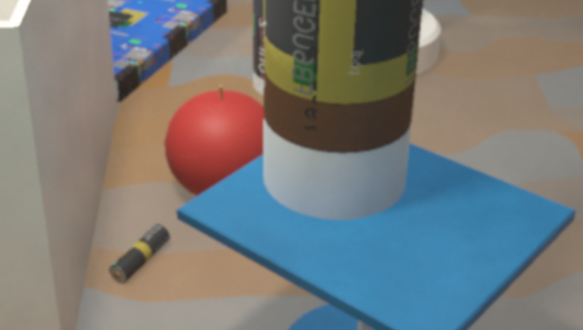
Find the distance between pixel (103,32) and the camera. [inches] 27.7
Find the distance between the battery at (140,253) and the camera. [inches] 24.0
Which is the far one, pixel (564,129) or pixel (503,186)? pixel (564,129)
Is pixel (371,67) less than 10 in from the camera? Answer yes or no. No.
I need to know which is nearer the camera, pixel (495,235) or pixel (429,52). pixel (495,235)
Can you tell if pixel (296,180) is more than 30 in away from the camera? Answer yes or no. No.
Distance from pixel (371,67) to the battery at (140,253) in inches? 9.5
